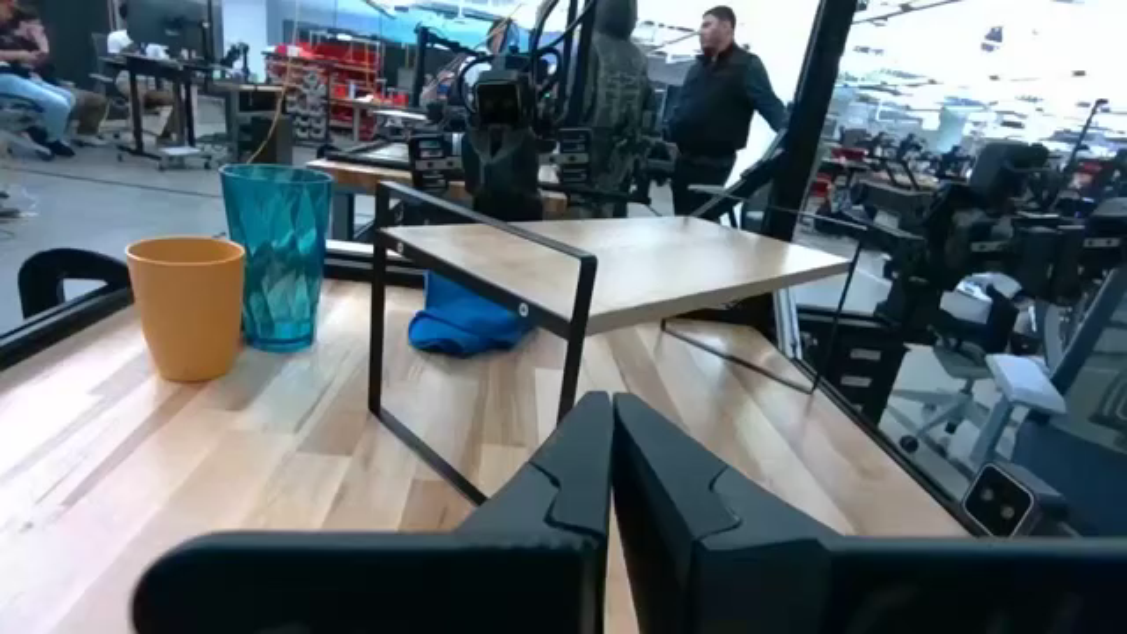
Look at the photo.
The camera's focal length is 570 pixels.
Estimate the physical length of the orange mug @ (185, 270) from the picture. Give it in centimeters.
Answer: approximately 12.0 centimeters
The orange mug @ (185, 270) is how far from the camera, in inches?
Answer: approximately 16.1 inches
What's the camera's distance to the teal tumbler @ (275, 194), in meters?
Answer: approximately 0.474 meters
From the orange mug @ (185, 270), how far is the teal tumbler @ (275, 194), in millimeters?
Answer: approximately 101 millimeters
